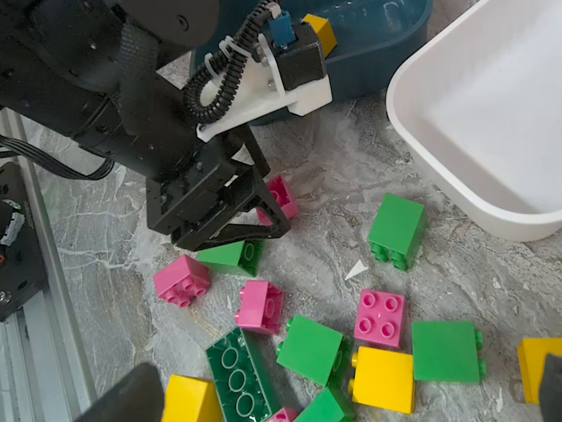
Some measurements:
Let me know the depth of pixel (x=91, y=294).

41.1 cm.

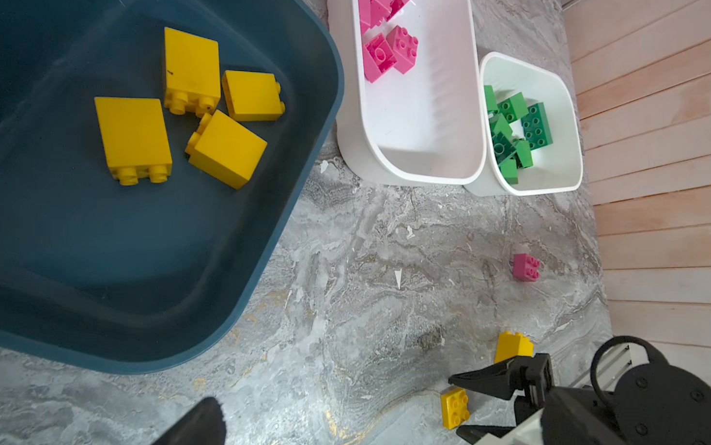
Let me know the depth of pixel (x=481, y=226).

42.8 cm.

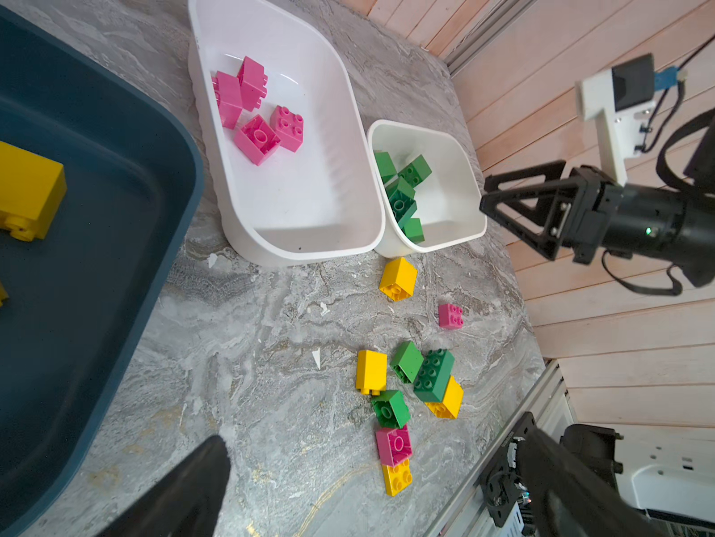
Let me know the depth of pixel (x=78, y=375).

20.0 cm.

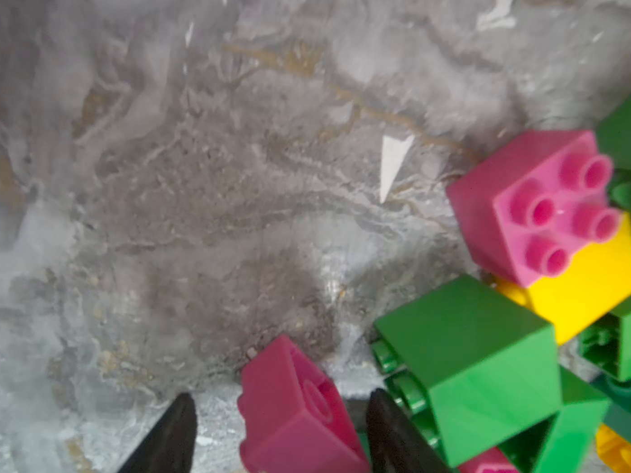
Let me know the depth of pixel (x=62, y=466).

9.4 cm.

